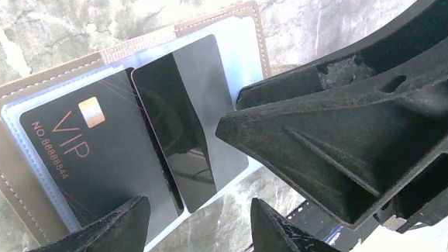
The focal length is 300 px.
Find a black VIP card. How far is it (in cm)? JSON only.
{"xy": [88, 135], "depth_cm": 12.6}
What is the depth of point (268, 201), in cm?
23.9
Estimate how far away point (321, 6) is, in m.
0.217
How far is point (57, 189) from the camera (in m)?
0.122
